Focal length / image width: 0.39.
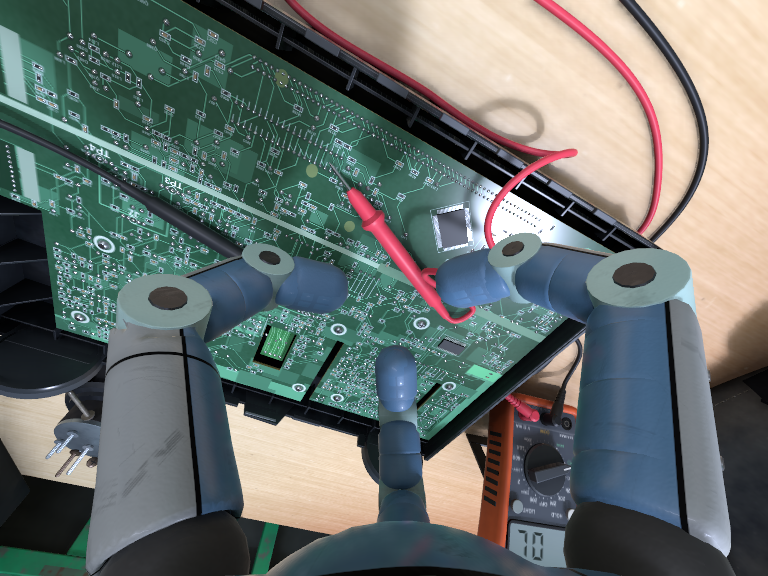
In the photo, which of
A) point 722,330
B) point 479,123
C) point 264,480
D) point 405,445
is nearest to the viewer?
point 405,445

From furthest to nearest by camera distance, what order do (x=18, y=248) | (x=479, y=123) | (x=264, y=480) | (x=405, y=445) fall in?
1. (x=264, y=480)
2. (x=18, y=248)
3. (x=479, y=123)
4. (x=405, y=445)

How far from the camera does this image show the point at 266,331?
0.817ft

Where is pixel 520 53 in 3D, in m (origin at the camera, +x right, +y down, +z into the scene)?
(0.064, -0.109, 0.147)

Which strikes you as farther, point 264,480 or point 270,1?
point 264,480

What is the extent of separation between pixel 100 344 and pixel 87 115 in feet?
0.546

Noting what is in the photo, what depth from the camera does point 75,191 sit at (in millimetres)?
161

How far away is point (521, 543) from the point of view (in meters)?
0.234

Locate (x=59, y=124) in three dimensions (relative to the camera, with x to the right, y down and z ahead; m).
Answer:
(-0.147, -0.074, 0.143)

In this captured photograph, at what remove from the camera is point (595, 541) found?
42mm

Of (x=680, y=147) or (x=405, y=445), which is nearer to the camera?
(x=405, y=445)

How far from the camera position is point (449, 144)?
168 mm

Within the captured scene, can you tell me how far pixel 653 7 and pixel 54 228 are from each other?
1.027 feet

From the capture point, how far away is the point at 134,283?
0.227ft

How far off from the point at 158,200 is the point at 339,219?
90 millimetres

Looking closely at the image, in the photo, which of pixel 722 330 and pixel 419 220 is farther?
pixel 722 330

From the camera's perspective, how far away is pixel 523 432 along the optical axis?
10.21 inches

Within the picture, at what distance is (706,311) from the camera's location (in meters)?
0.234

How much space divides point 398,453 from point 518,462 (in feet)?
0.575

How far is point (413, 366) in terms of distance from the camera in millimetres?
133

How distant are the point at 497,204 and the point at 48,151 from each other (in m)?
0.213

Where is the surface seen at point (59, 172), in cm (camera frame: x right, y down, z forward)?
(-16.0, -5.7, 15.6)
